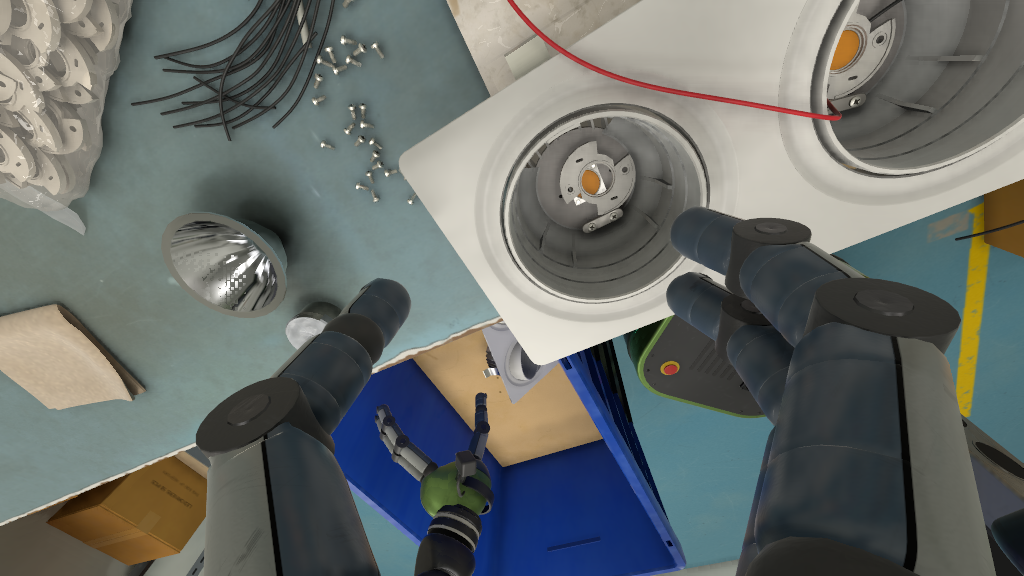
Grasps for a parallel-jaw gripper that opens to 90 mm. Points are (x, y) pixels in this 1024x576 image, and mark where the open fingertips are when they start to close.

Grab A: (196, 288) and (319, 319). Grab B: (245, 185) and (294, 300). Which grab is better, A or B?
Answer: B

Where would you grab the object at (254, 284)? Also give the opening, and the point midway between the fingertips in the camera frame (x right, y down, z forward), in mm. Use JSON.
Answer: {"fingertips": [[200, 191], [304, 298]], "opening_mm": 90, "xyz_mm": [-175, -27, 254]}

